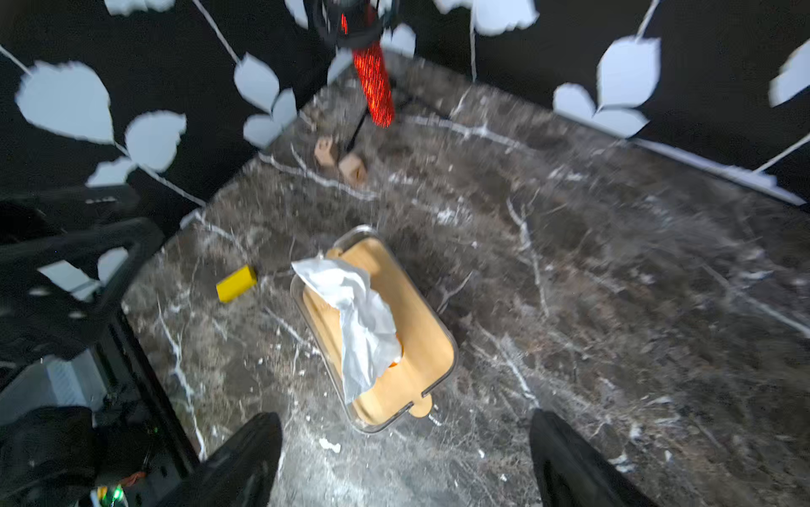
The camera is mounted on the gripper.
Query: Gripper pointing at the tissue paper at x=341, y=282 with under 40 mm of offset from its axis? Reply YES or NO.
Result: NO
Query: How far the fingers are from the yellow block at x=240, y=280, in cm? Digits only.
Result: 44.0
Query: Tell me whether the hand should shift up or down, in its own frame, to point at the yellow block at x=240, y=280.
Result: down
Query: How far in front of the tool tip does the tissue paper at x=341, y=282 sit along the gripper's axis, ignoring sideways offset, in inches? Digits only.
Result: 5.3
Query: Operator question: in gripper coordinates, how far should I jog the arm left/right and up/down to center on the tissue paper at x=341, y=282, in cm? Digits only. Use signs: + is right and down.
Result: -4.9, 2.9
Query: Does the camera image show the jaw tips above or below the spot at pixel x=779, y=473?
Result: above
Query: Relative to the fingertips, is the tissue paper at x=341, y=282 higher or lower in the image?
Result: higher
